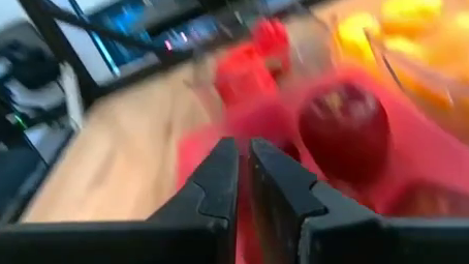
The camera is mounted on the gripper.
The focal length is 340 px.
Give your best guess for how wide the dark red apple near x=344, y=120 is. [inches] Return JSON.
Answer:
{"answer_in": 2.4}
